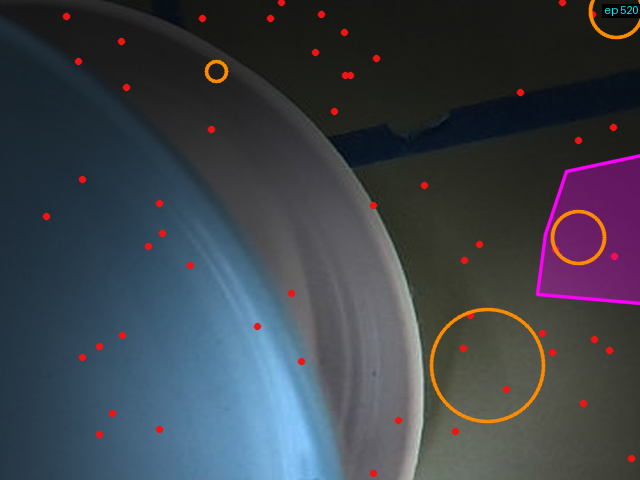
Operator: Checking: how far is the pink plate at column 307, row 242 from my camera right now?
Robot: approx. 21.8 cm
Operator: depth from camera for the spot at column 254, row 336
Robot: approx. 15.3 cm
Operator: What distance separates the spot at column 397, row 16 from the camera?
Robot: approx. 21.7 cm
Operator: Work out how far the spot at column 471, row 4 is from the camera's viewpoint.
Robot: approx. 21.3 cm
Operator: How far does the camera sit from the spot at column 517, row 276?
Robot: approx. 22.2 cm
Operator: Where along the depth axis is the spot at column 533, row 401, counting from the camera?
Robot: approx. 22.7 cm
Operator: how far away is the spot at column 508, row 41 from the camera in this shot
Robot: approx. 21.4 cm
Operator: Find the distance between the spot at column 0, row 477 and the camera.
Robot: approx. 19.1 cm
